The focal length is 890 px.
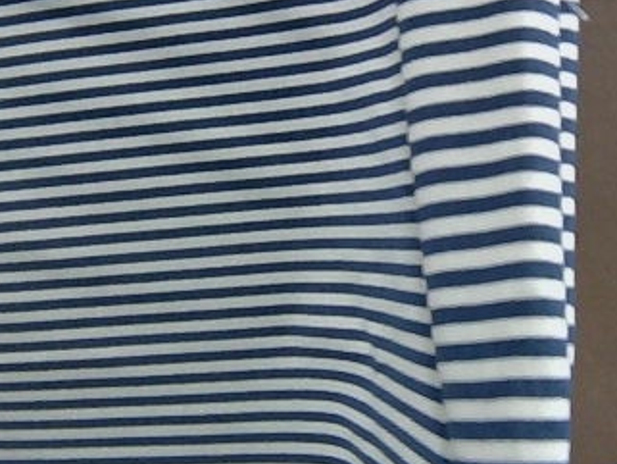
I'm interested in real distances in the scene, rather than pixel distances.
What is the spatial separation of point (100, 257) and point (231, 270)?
0.04 metres

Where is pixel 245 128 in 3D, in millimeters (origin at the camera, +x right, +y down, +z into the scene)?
(-18, -29, 253)

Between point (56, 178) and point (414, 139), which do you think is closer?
point (414, 139)

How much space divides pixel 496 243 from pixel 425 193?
20mm

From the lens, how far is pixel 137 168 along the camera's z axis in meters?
0.26

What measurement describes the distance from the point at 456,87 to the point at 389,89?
5.5 centimetres

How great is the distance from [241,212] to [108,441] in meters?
0.08

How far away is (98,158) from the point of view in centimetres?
26.7

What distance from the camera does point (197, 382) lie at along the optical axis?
0.26 m

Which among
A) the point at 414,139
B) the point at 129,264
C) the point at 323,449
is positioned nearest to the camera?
the point at 414,139

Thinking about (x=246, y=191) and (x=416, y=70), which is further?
(x=246, y=191)

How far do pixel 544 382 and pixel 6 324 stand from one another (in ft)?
0.57

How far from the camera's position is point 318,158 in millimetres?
246

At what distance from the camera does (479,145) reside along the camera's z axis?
0.18 metres

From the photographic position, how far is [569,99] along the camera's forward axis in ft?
0.76

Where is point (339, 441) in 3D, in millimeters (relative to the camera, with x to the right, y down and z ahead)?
(8, 55, 240)

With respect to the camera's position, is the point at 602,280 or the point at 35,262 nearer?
the point at 602,280

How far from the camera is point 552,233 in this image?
171 mm

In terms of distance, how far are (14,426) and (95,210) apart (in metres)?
0.07

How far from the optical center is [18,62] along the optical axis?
0.899 feet

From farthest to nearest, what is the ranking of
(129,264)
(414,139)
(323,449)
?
(129,264) → (323,449) → (414,139)

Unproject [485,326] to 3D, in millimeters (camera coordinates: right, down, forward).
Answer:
(34, 18, 172)

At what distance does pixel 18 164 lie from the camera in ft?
0.90
